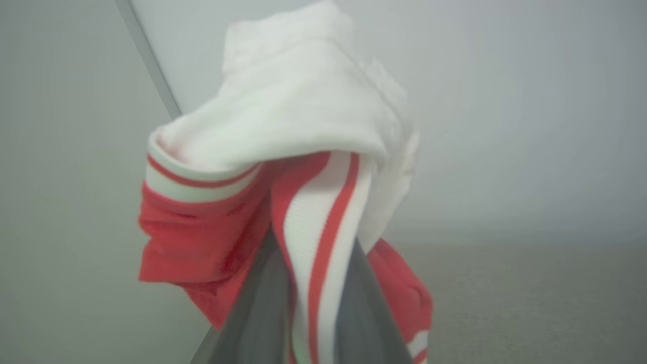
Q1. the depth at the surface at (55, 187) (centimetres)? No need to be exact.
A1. 36

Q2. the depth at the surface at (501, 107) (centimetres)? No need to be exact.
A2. 43

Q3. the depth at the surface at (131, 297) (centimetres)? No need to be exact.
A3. 47

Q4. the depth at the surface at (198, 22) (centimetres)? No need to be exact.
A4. 51

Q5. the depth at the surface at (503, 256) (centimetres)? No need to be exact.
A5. 39

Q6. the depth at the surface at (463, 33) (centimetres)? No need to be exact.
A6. 40

